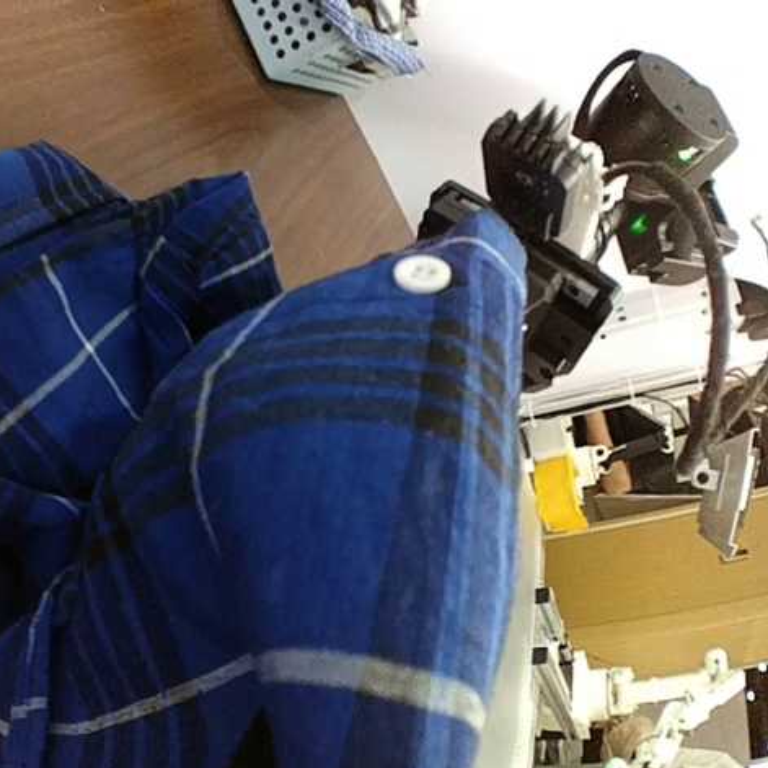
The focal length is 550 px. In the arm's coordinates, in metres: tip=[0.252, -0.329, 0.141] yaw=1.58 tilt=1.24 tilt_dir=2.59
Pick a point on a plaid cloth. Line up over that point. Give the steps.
Plaid cloth: pixel (287, 504)
Where the gripper would land: (157, 679)
Offset right in the image: about -0.017 m (measured in the arm's xy plane; from this camera angle, the point appears right of the landing spot)
Offset up in the image: about 0.033 m
Image right, in the arm's axes = (cos(yaw), sin(yaw)) = (cos(1.58), sin(1.58)) = (-0.009, 1.000)
Image up, in the arm's axes = (-sin(yaw), cos(yaw)) = (-1.000, -0.009)
Move = offset right * image right + offset up * image up = -0.017 * (-0.009, 1.000) + 0.033 * (-1.000, -0.009) = (-0.033, -0.017) m
New position = tip + move = (0.252, -0.329) + (-0.033, -0.017) = (0.219, -0.346) m
Distance to move = sqrt((-0.033)^2 + (-0.017)^2) = 0.037 m
Lined up before the move (within 0.02 m)? 0.037 >= 0.02, so no
